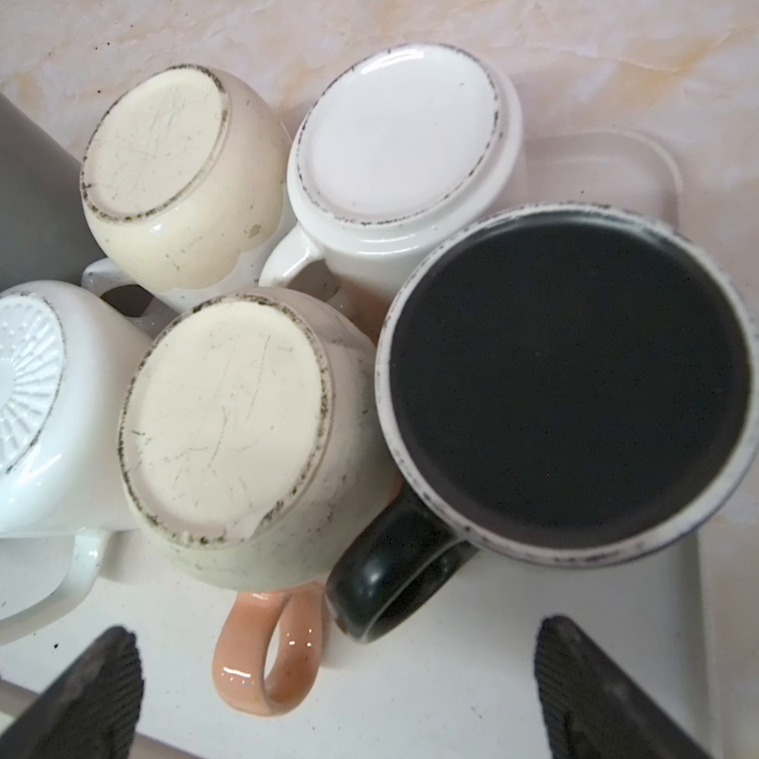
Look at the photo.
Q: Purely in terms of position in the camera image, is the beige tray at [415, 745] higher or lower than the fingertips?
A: Lower
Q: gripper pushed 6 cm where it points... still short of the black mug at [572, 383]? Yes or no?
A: No
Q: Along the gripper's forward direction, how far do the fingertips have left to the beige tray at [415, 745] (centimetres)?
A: 4.0 cm
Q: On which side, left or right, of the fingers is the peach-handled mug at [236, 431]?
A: Left
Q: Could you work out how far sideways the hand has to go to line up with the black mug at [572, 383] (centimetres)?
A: 5.3 cm right
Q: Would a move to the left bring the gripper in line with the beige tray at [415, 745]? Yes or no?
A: No
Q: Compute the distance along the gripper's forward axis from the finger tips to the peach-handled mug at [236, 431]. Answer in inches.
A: 2.2 in
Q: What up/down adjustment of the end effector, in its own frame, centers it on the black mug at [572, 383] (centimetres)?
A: 3.4 cm up
